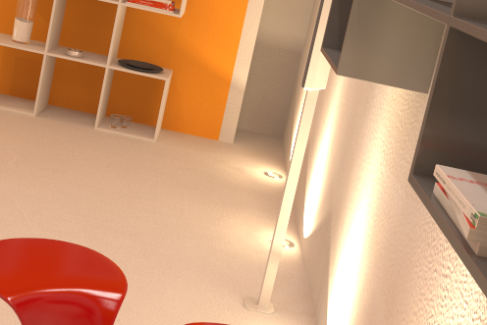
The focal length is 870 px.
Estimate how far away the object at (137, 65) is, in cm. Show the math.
Edge pixels: (117, 61), (162, 70)
Physical size ~ 29.3 cm
Apparent size = sqrt((162 - 117)**2 + (70 - 61)**2) = 46 px
Depth = focal length * physical size / apparent size = 870 * 29.3 / 46 = 554.2 cm
